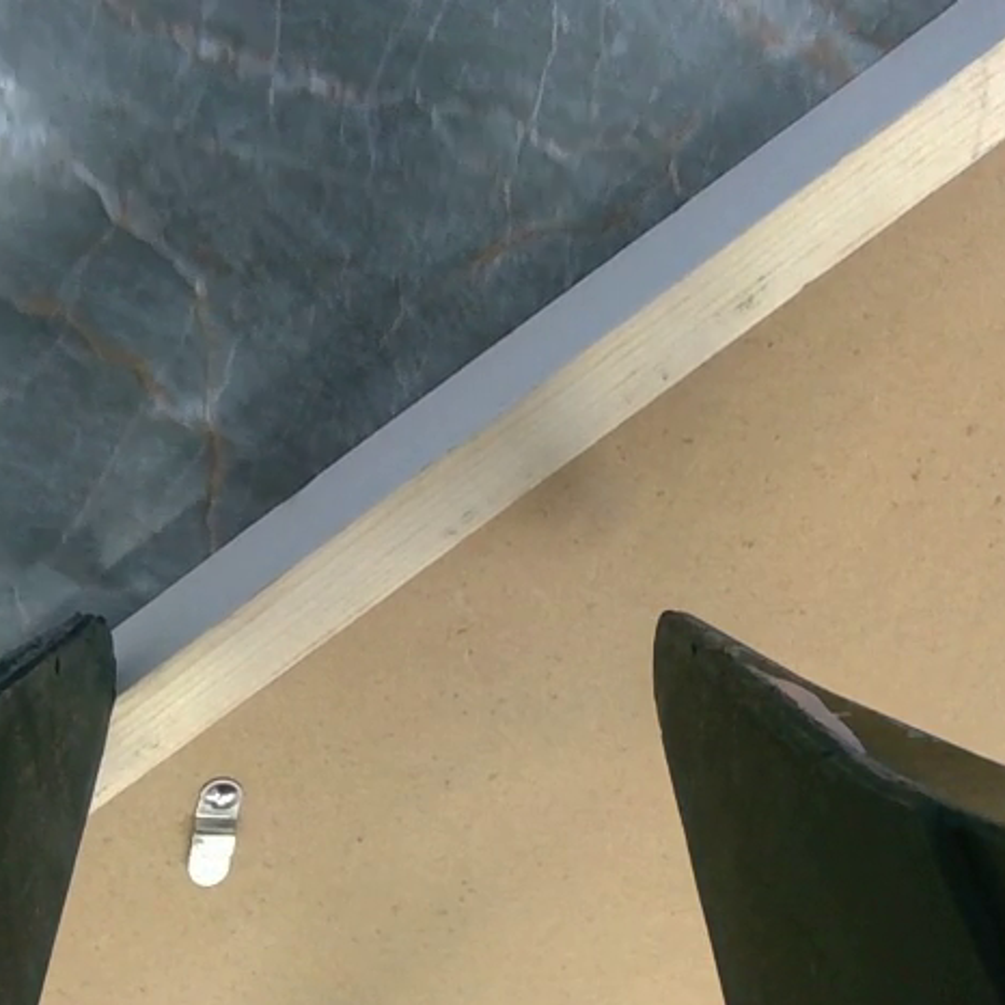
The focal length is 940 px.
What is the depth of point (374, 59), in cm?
13.7
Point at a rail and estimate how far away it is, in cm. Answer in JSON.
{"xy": [583, 410], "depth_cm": 15.9}
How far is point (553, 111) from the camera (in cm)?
14.7
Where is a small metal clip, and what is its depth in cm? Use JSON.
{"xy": [210, 829], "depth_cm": 18.2}
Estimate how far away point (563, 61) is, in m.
0.14
